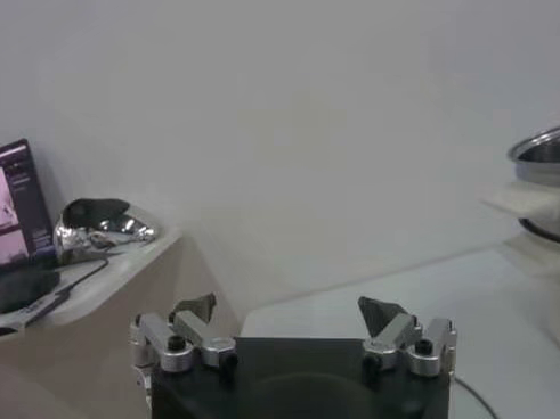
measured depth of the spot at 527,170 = 36 centimetres
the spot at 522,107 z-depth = 64 centimetres
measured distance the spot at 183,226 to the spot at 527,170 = 59 centimetres
